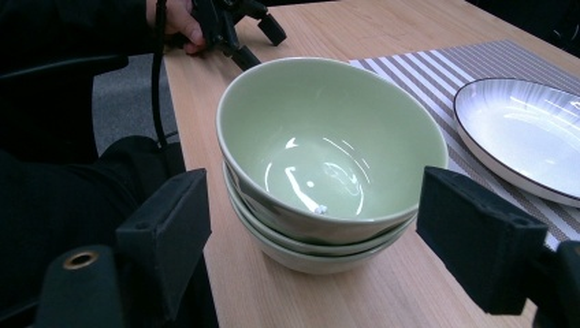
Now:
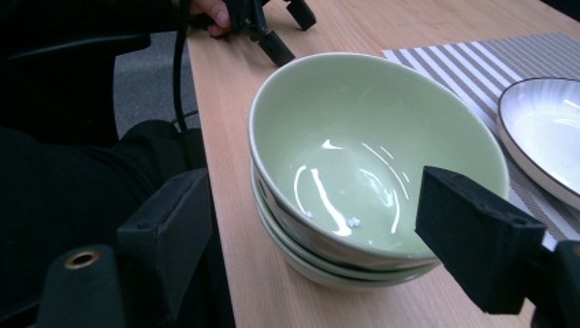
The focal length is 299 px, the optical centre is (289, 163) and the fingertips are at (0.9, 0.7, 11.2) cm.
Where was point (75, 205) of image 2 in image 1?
[57, 215]
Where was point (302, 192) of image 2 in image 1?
[273, 184]
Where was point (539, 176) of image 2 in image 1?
[494, 165]
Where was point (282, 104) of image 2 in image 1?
[250, 104]
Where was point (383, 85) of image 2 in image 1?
[341, 84]
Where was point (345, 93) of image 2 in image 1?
[307, 94]
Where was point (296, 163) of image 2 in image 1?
[267, 159]
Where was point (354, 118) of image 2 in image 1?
[319, 115]
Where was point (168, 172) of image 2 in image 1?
[150, 183]
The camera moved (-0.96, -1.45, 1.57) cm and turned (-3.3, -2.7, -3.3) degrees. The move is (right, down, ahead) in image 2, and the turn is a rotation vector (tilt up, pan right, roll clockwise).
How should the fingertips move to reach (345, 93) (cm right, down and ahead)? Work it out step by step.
Same point in image 1: (307, 94)
Lens distortion: small
With the camera's turn undone = (307, 94) rotated by (3.3, 2.7, 3.3) degrees = (326, 77)
Shift in x = 326 - 345 = -19 px
Pixels from centre = 326 - 289 = 37 px
Depth = (focal length · move right - pixels from centre · move ahead) / shift = (299 · (-0.96) - 37 · 1.57) / (-19) = (-287.04 - 58.09) / (-19) = -345.13 / (-19) = 18.2 cm
Right of the camera = (x - centre x) · depth / focal length = (345 - 289) · 18.2 / 299 = 3.4 cm
Down from the camera = (y - centre y) · depth / focal length = (93 - 163) · 18.2 / 299 = -4.3 cm
From the fingertips = (right, down, depth) - fingertips = (3.4, -4.3, 18.2) - (0.9, 0.7, 11.2) = (2.5, -5.0, 7.0) cm
Between the fingers? no
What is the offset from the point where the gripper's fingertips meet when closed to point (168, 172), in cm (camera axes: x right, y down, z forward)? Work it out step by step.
Same point in image 1: (150, 183)
Lens distortion: small
With the camera's turn undone = (150, 183) rotated by (3.3, 2.7, 3.3) degrees = (167, 158)
Shift in y = 158 - 172 = -14 px
Pixels from centre = 158 - 163 = -5 px
Depth = (focal length · move down - pixels from centre · move ahead) / shift = (299 · (-1.45) - (-5) · 1.57) / (-14) = (-433.55 - (-7.85)) / (-14) = -425.7 / (-14) = 30.4 cm
Right of the camera = (x - centre x) · depth / focal length = (168 - 289) · 30.4 / 299 = -12.3 cm
Down from the camera = (y - centre y) · depth / focal length = (172 - 163) · 30.4 / 299 = 0.9 cm
From the fingertips = (right, down, depth) - fingertips = (-12.3, 0.9, 30.4) - (0.9, 0.7, 11.2) = (-13.2, 0.2, 19.2) cm
Between the fingers? no
